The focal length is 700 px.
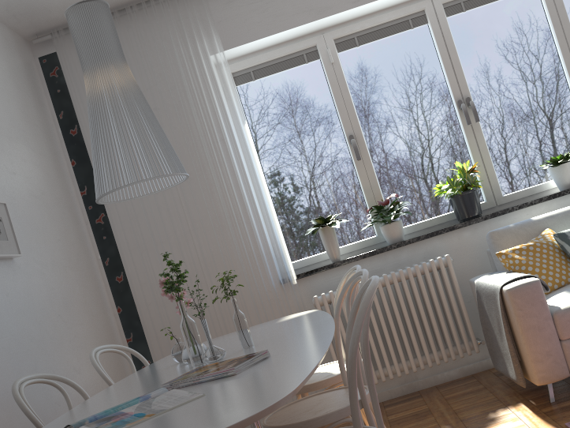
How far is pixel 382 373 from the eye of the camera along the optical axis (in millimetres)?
4185

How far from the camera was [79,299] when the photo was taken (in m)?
4.05

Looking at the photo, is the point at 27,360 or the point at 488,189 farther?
the point at 488,189

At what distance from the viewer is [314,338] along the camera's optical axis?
2163mm

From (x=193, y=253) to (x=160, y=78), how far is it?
3.69 ft

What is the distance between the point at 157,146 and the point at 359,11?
2893 mm

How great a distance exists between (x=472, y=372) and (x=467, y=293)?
19.7 inches

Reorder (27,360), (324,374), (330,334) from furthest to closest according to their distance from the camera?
(27,360), (324,374), (330,334)

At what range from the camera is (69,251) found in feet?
13.6

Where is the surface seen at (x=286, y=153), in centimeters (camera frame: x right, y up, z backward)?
(1, 41, -478)

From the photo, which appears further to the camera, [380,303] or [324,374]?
[380,303]

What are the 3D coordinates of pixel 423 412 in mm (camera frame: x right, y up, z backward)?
(774, -1105, -3828)

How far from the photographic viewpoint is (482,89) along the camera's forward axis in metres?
4.70

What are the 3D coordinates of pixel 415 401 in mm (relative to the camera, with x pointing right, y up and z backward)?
(785, -1123, -4122)

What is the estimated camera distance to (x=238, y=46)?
4582 mm

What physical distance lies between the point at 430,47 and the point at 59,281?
2.81 meters

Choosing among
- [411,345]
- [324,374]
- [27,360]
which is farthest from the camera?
[411,345]

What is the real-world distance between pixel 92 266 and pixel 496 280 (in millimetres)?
2472

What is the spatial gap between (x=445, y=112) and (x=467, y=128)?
184 millimetres

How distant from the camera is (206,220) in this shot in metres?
4.45

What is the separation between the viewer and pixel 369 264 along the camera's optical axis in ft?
14.6

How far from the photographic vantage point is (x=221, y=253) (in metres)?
4.43

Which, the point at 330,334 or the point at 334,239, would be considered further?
the point at 334,239
